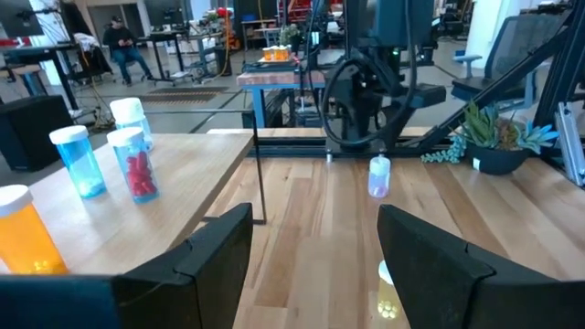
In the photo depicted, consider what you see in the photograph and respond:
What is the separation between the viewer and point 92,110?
3594 mm

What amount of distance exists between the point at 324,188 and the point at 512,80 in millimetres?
387

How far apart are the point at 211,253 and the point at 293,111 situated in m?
2.709

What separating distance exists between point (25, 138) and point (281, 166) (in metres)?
3.078

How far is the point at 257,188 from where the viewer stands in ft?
1.816

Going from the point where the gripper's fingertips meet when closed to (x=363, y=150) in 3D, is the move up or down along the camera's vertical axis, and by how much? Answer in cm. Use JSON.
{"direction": "up", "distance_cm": 5.4}

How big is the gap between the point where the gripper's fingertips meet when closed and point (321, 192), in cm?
42.2

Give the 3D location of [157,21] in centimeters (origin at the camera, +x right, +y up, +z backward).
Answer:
(-216.3, 230.0, -463.5)

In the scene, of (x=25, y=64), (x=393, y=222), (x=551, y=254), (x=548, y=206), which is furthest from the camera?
(x=25, y=64)

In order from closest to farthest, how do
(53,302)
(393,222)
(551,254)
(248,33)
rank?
(53,302), (393,222), (551,254), (248,33)

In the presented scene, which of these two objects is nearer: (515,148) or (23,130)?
(515,148)

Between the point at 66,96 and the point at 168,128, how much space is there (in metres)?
1.474

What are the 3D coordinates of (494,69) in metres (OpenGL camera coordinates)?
(1.817, 0.884, -2.667)

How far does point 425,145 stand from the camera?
0.611 metres

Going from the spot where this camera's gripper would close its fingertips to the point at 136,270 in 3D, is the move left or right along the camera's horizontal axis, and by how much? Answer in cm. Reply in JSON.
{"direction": "left", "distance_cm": 4.3}

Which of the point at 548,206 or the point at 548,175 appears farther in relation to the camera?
the point at 548,175

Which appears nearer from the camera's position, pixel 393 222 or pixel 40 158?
pixel 393 222

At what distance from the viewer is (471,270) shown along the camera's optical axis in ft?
0.201

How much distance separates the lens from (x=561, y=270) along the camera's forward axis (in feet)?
1.124

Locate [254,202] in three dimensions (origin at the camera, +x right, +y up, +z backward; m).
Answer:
(-0.069, -0.061, -0.513)

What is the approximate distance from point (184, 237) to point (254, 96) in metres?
1.530

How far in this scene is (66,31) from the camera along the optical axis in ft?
12.479

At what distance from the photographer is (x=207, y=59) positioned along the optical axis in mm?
5085

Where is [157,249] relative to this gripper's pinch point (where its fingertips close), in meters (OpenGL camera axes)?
(-0.105, -0.038, -0.095)

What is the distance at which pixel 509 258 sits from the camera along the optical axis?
0.365 metres

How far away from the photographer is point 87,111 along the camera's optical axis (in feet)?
11.569

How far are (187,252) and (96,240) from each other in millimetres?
194
